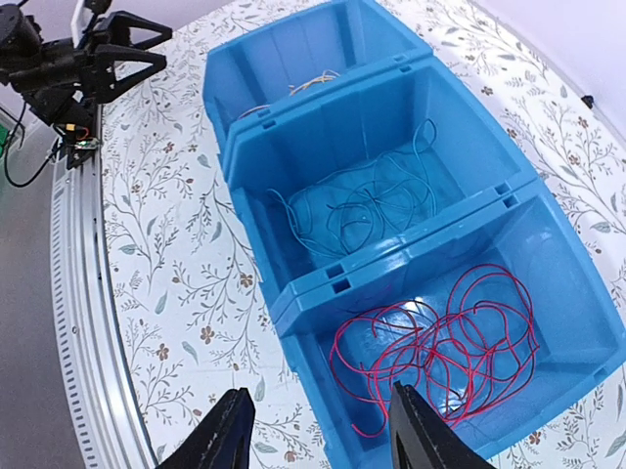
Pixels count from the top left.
To bring the tool in line with the blue three-part bin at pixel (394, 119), nudge it right.
The camera is separated from the blue three-part bin by 32.4 centimetres.
Going by the hand-eye camera, the hand must shift toward the blue three-part bin up.
